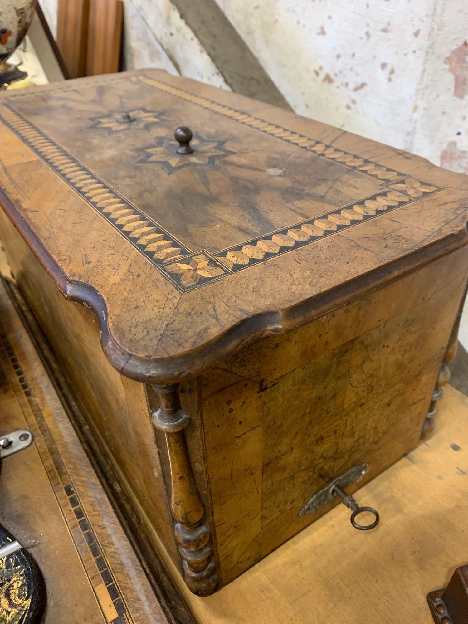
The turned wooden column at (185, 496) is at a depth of 526 millimetres.
